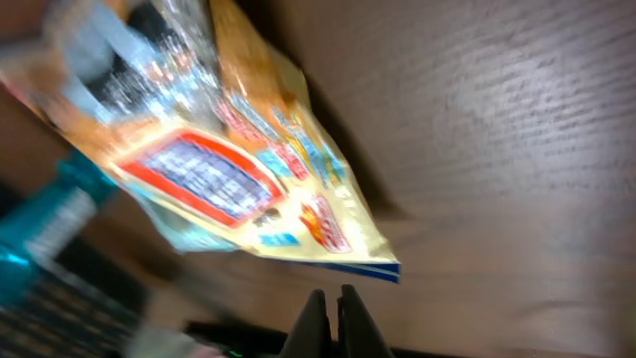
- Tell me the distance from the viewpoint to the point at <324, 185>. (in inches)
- I'd say 7.3 in.
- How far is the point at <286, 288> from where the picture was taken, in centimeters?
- Estimated at 38.3 cm.
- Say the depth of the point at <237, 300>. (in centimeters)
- The point at <237, 300> sits about 48.3 cm away.
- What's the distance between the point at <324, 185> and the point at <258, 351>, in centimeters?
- Just about 47.9 cm.
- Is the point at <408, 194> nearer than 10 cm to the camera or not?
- Nope
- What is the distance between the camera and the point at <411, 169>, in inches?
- 7.6 in or so.
